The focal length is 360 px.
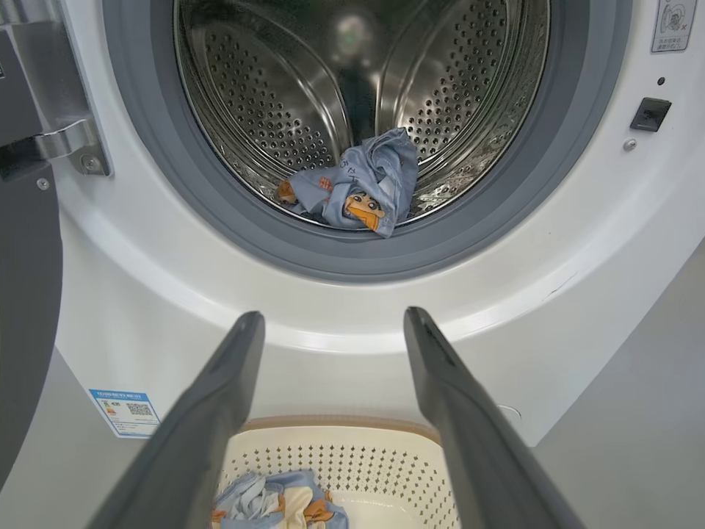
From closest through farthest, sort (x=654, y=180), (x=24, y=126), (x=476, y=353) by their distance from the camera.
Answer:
1. (x=24, y=126)
2. (x=654, y=180)
3. (x=476, y=353)

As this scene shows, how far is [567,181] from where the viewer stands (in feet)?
0.892

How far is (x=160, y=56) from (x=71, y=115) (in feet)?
0.221

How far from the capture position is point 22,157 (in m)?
0.194

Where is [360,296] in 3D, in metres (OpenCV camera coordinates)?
(0.006, 0.029, 0.329)

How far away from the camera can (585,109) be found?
0.237 meters

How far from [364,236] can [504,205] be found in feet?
0.384

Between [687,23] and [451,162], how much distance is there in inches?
14.77

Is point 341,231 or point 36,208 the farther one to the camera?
point 341,231

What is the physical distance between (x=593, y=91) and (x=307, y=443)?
39.9 cm

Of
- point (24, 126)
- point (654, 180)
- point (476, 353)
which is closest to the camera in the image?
point (24, 126)

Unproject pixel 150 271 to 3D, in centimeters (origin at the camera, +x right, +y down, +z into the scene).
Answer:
(-16.7, 0.6, 28.9)

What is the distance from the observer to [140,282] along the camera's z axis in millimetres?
285

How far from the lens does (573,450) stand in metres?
0.507

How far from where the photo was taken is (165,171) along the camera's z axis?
0.805ft

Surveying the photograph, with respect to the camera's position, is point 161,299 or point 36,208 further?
point 161,299

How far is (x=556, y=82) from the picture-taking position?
0.244 meters

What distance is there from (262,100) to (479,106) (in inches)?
12.73

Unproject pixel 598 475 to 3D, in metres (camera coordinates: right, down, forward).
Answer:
(0.324, 0.280, 0.482)

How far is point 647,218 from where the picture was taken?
274mm

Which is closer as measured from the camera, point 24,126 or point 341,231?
point 24,126

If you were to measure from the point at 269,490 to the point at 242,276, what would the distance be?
9.87 inches

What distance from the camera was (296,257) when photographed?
0.977ft
